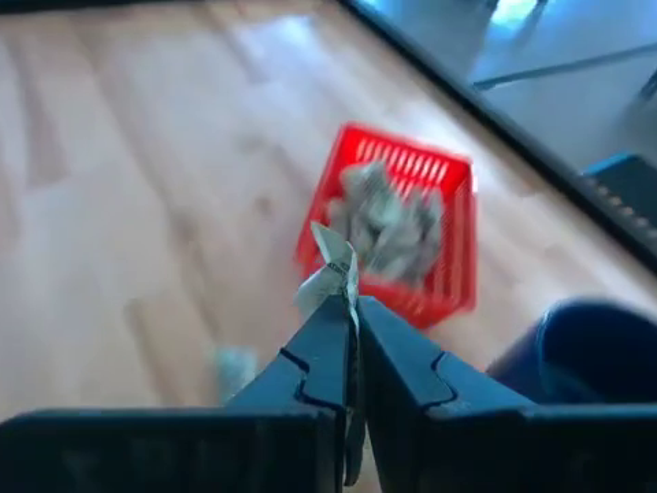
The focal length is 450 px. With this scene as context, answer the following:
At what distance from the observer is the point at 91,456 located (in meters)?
0.034

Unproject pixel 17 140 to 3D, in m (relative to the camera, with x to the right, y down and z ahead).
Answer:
(-0.260, -0.089, 0.362)

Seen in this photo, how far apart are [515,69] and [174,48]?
229.9cm

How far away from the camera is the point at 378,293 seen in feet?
0.913

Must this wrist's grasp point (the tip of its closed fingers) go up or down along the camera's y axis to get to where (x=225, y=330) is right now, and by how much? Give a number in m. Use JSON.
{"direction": "down", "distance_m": 0.037}

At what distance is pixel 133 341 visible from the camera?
274 mm

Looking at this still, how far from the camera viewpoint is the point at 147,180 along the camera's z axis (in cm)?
36.1

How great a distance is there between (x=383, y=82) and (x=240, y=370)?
0.390 m

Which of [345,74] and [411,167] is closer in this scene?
[411,167]

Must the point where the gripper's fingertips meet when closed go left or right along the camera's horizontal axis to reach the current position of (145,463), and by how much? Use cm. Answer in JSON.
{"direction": "left", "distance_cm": 2.2}

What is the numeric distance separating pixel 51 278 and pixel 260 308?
14.0 centimetres

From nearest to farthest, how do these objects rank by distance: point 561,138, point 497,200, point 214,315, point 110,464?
point 110,464 → point 214,315 → point 497,200 → point 561,138

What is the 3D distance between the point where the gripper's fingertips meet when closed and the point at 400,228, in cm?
22.0

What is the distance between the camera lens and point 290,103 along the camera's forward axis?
465 mm

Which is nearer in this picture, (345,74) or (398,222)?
(398,222)

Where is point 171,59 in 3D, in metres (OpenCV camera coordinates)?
(-0.171, -0.204, 0.478)

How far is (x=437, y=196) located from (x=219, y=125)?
0.701ft

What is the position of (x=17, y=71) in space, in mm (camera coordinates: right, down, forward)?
(-302, -169, 418)

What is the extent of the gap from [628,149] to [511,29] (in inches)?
42.19

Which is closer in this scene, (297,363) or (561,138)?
(297,363)

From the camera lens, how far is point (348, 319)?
0.093 metres

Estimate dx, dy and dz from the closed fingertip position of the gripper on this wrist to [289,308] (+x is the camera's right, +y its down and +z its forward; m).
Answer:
(-0.035, 0.025, 0.200)

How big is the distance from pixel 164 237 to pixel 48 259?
0.255 ft

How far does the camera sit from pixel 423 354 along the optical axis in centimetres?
7.6

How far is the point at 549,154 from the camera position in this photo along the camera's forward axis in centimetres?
45.8

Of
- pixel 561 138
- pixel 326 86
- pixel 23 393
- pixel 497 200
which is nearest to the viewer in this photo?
pixel 23 393

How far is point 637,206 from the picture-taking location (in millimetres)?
1840
